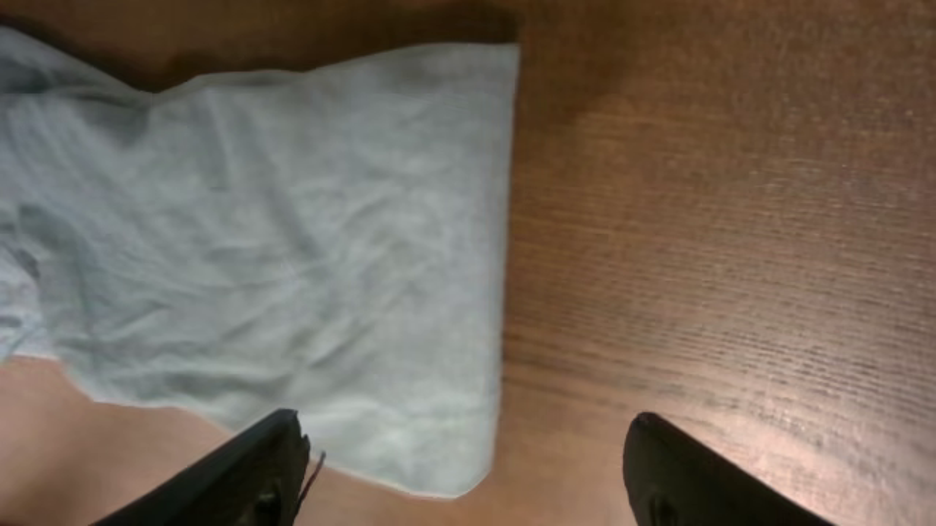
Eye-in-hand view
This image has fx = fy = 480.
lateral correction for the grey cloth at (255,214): left
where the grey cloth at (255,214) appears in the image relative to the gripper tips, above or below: above
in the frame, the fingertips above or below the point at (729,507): above
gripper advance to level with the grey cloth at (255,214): 9 cm
